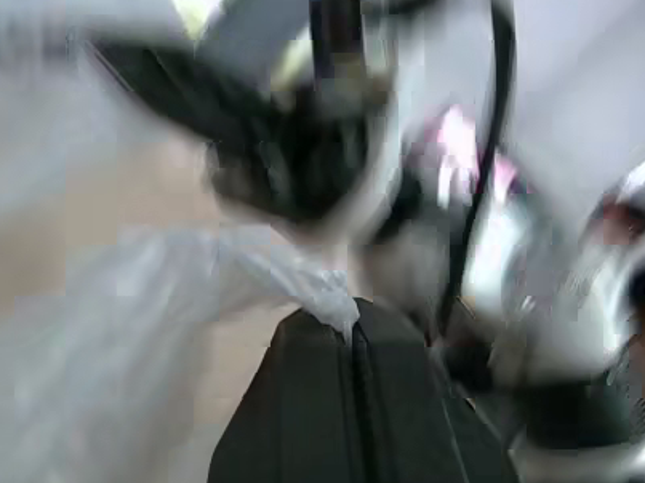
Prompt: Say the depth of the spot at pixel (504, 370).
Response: 11.7 inches

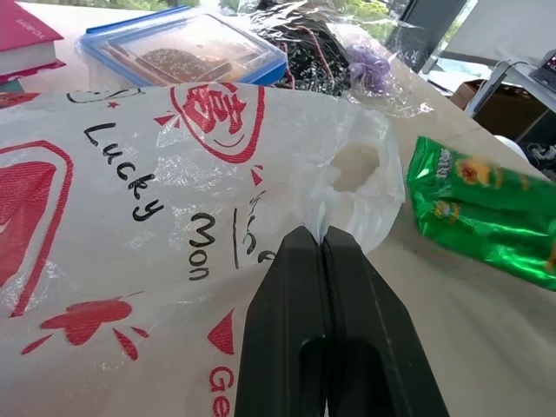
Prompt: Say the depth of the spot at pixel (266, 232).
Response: 4.4 inches

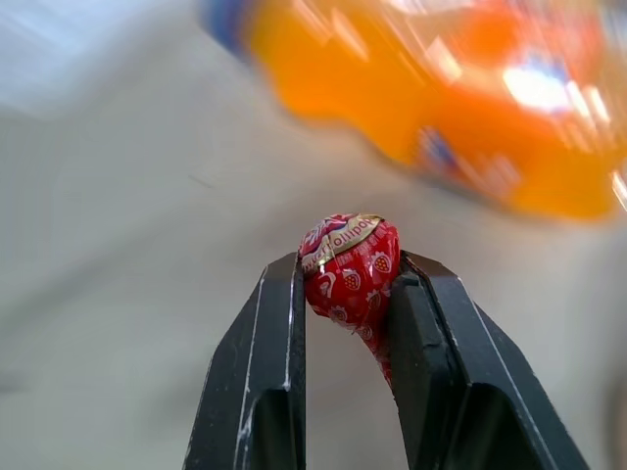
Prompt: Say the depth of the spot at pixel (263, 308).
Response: 2.7 inches

